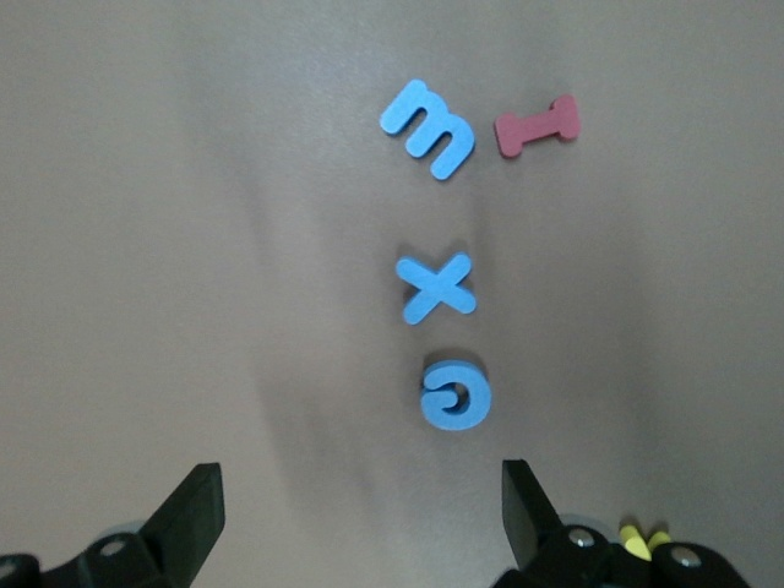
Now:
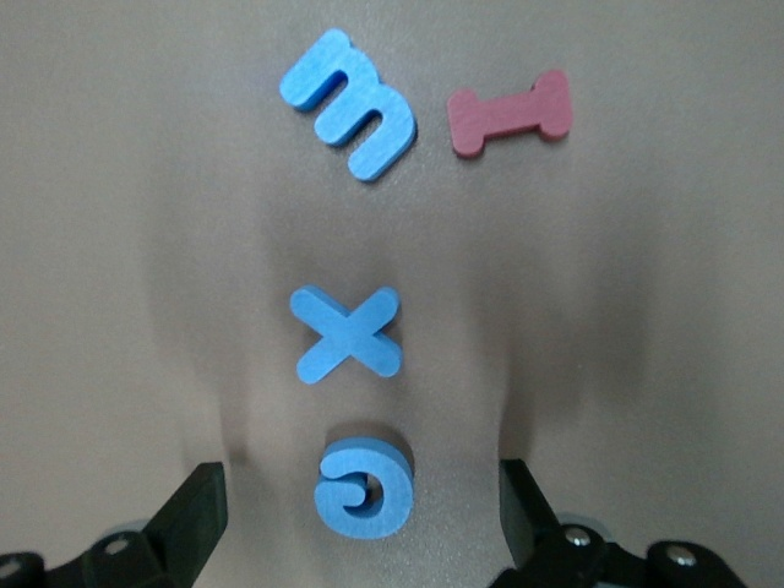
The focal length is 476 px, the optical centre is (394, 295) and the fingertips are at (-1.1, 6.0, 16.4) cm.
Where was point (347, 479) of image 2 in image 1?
[444, 389]
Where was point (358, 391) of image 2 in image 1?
[446, 326]
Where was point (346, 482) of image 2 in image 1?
[443, 390]
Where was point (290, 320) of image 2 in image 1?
[397, 281]
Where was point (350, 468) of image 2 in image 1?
[446, 380]
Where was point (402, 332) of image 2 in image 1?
[475, 282]
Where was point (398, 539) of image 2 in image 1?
[481, 429]
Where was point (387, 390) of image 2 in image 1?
[467, 323]
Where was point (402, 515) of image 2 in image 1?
[483, 410]
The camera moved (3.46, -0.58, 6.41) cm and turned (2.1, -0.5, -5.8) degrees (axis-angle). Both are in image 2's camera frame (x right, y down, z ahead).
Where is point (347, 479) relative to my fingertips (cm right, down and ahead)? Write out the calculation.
Match in image 1: (444, 389)
Lens distortion: small
With the camera's turn undone = (444, 389) rotated by (-2.1, 0.5, 5.8) degrees = (438, 412)
Parallax in x = 438 - 347 = 91 px
Pixels from centre = 438 - 394 = 44 px
Depth = (focal length × move right - pixels from centre × move ahead) / parallax = (476 × 3.46 - 44 × 6.41) / 91 = (1646.96 - 282.04) / 91 = 1364.92 / 91 = 15.0 cm
Right of the camera = (x - centre x) × depth / focal length = (347 - 394) × 15.0 / 476 = -1.5 cm
Down from the camera = (y - centre y) × depth / focal length = (479 - 295) × 15.0 / 476 = 5.8 cm
Offset = (right, down, depth) - fingertips = (-1.5, 5.8, 15.0) - (-1.1, 6.0, 16.4) = (-0.4, -0.2, -1.4) cm
If I closed now, would that point be between the fingertips? yes
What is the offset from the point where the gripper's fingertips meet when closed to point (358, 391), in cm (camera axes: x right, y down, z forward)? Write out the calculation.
Match in image 1: (446, 326)
Lens distortion: small
With the camera's turn undone = (446, 326) rotated by (-2.1, 0.5, 5.8) degrees = (446, 349)
Parallax in x = 446 - 358 = 88 px
Pixels from centre = 446 - 394 = 52 px
Depth = (focal length × move right - pixels from centre × move ahead) / parallax = (476 × 3.46 - 52 × 6.41) / 88 = (1646.96 - 333.32) / 88 = 1313.64 / 88 = 14.9 cm
Right of the camera = (x - centre x) × depth / focal length = (358 - 394) × 14.9 / 476 = -1.1 cm
Down from the camera = (y - centre y) × depth / focal length = (391 - 295) × 14.9 / 476 = 3.0 cm
Offset = (right, down, depth) - fingertips = (-1.1, 3.0, 14.9) - (-1.1, 6.0, 16.4) = (0.0, -3.0, -1.5) cm
If I closed now, would that point be between the fingertips? no
